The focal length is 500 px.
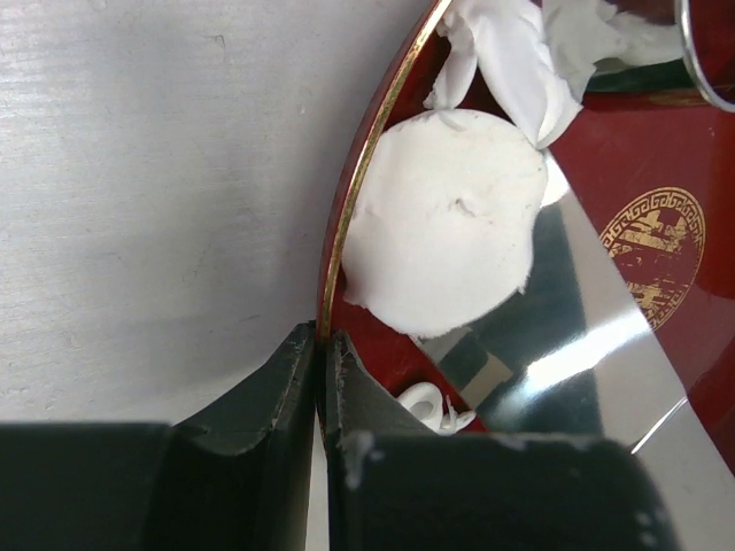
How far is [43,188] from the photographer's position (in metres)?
0.118

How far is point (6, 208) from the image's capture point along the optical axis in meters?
0.116

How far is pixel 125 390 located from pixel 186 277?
4.0 centimetres

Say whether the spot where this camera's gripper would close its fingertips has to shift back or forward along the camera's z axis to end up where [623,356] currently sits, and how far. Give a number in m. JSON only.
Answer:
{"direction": "forward", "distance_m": 0.040}

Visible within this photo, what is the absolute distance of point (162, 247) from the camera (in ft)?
0.443

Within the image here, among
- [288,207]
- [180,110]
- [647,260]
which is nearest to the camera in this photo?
[180,110]

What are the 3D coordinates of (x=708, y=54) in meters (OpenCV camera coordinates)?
(0.104, -0.068, 0.158)

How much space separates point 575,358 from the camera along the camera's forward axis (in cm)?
18.1

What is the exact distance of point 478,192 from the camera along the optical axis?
13.7 cm

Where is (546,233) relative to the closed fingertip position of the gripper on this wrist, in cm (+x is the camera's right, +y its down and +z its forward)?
(7.1, -3.2, 1.4)

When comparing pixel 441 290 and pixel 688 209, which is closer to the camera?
pixel 441 290

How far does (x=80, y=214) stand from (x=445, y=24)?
10.6 centimetres

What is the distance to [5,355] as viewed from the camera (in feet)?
0.419

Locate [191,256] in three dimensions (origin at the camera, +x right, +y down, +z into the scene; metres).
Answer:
(-0.050, -0.005, 0.139)

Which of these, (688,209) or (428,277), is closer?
(428,277)

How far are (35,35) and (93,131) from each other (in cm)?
2.3

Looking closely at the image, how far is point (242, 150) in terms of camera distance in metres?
0.135

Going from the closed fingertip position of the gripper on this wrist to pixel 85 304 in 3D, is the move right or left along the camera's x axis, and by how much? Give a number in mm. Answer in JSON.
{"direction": "left", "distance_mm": 64}

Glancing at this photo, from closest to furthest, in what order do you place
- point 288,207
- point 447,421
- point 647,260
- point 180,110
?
1. point 180,110
2. point 288,207
3. point 447,421
4. point 647,260

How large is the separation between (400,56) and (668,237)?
0.153m

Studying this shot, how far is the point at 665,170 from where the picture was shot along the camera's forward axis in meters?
0.198

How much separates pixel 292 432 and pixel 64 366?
0.088 m

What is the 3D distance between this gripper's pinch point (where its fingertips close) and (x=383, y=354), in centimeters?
2.7

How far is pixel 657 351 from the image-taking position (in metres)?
0.195

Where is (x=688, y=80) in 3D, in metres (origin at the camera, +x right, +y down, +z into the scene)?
(0.089, -0.054, 0.142)

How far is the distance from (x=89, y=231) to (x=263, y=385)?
0.227 ft

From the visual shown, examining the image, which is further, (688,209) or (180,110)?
(688,209)
